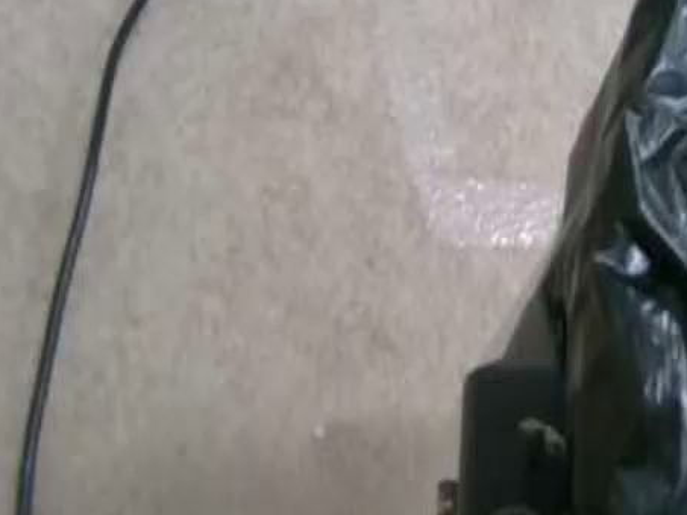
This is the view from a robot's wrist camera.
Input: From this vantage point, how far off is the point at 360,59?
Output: 560mm
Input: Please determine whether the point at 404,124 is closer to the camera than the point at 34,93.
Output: no
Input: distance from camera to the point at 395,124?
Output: 549mm
